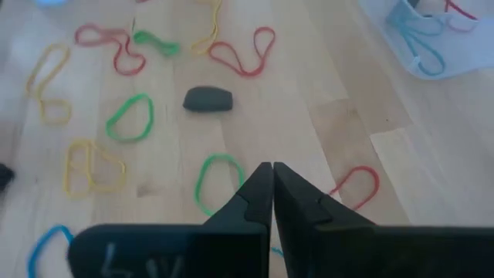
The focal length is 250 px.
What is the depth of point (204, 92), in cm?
26.7
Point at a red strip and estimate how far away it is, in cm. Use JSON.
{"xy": [109, 34], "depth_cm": 35.5}
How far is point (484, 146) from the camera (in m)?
0.229
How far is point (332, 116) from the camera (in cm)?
26.0
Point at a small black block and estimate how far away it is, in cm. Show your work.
Pixel: (208, 99)
Edge pixels: (184, 99), (231, 99)
Span in pixels = 231 - 184 = 47 px
Physical span ~ 5.0 cm
Distance = focal length * physical span / span in pixels = 250 * 5.0 / 47 = 26.6 cm
